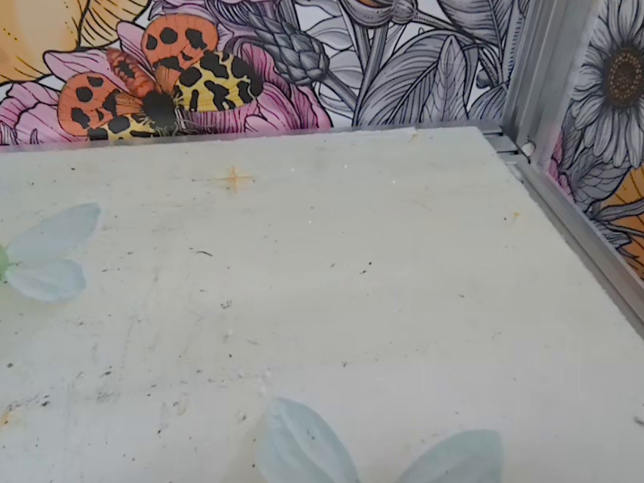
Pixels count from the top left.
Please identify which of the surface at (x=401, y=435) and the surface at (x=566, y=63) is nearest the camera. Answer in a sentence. The nearer one is the surface at (x=401, y=435).
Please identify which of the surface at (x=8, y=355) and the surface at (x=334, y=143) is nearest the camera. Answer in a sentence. The nearer one is the surface at (x=8, y=355).
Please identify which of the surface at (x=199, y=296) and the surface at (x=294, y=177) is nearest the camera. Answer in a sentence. The nearer one is the surface at (x=199, y=296).
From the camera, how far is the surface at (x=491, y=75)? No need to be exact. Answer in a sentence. It's about 480 mm away.
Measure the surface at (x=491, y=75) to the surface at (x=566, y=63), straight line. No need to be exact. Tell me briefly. Roughly 61 mm in a straight line.
